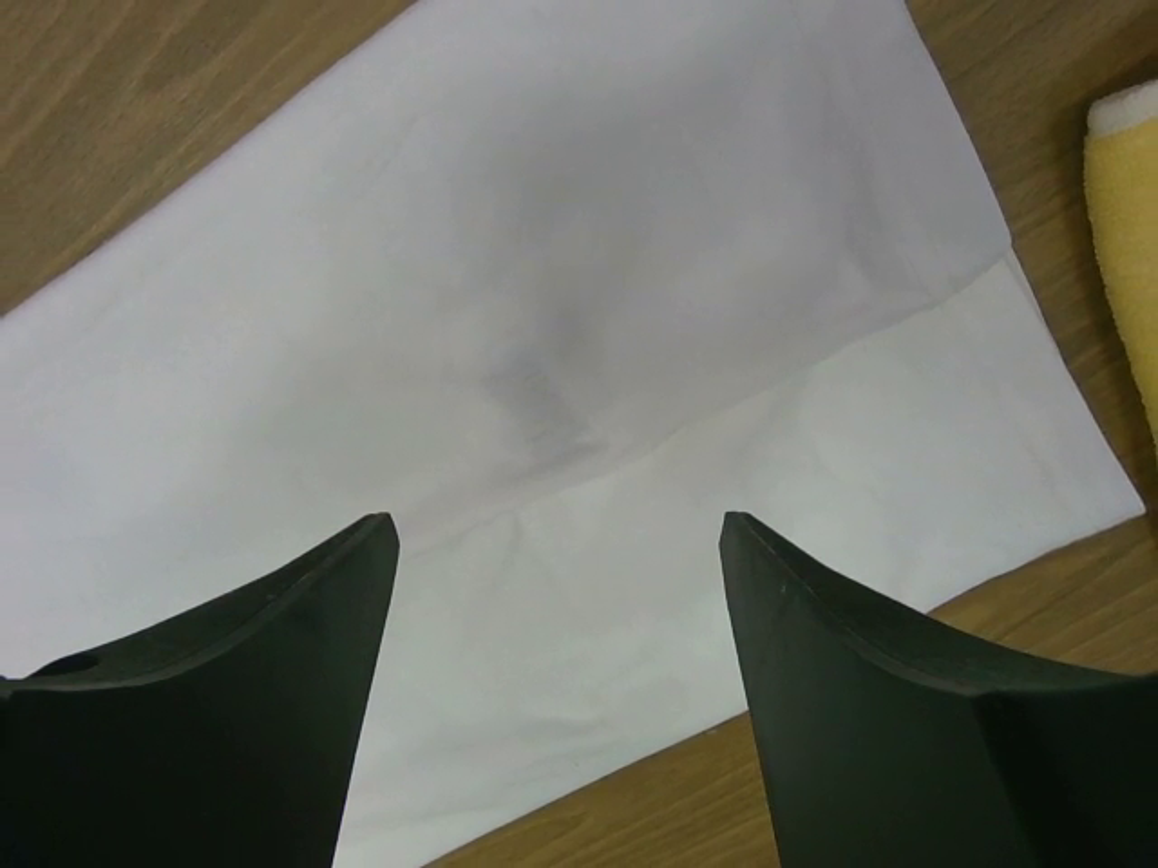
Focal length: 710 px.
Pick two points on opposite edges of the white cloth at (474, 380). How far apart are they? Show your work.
True size ~ 25.1 cm
Opposite edges: (328, 73), (649, 749)
Size in pixels = sqrt((649 - 328)**2 + (749 - 73)**2) = 748 px
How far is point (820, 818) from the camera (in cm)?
9.1
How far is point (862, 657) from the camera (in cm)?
7.6
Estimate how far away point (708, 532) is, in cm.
23.5
